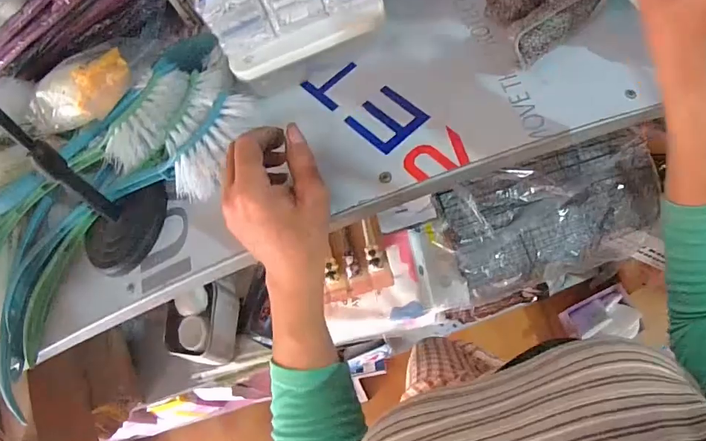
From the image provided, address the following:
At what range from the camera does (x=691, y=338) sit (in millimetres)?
260

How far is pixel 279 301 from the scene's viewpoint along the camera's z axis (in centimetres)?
35.8

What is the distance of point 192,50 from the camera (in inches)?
17.29

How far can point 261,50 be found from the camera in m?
0.402

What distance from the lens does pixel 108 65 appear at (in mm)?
390

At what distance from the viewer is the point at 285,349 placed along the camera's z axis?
0.360m

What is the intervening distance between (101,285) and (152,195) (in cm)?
10.9

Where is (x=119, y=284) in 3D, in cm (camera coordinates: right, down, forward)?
(-24.0, 5.8, 41.5)

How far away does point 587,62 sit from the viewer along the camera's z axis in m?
0.367

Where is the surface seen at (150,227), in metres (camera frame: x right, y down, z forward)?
(-0.201, 0.004, 0.416)

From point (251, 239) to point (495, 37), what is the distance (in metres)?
0.291

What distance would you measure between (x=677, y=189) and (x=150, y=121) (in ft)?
1.467

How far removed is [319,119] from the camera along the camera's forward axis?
16.40 inches

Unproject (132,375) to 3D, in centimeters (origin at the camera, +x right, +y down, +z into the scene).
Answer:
(-46.4, 29.0, 80.7)

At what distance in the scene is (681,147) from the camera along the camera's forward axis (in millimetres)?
233
